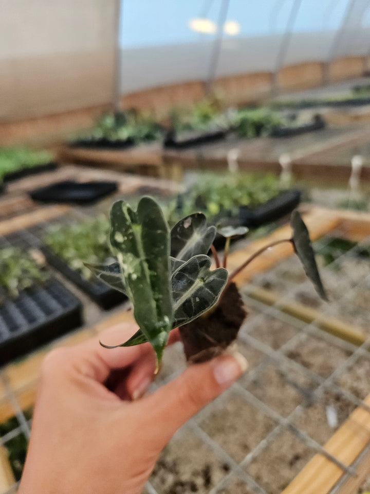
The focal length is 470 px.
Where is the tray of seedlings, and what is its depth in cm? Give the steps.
Pixel: (237, 200)
Endpoints: (173, 202), (299, 198)
Apparent size = √((299 − 173)² + (202 − 198)²) = 126 px
True size ≈ 47.1 cm
Distance = focal length × true size / apparent size = 470 × 47.1 / 126 = 175.7 cm
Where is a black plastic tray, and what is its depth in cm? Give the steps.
Pixel: (74, 191)
Endpoints: (30, 194), (116, 188)
Apparent size = √((116 − 30)² + (194 − 188)²) = 86 px
True size ≈ 43.0 cm
Distance = focal length × true size / apparent size = 470 × 43.0 / 86 = 235.0 cm
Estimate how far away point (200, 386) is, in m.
0.864
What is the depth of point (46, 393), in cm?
92.0
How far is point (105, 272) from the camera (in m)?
0.814
